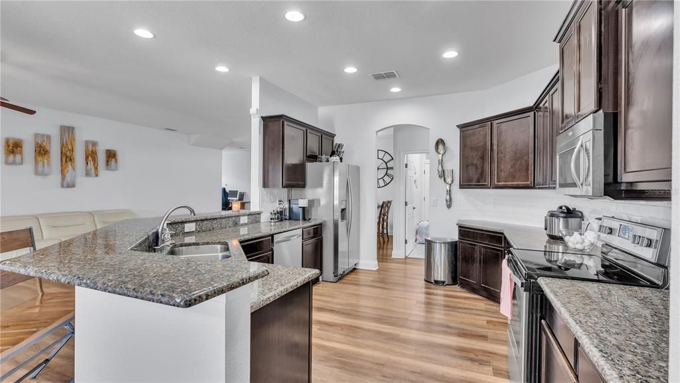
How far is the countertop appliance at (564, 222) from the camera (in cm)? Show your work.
Opposite edges: (544, 222), (583, 222)
Real size ≈ 33.0 cm
Apparent size = 583 − 544 = 39 px
Focal length ≈ 320 px
Depth = focal length × real size / apparent size = 320 × 33.0 / 39 = 270.8 cm
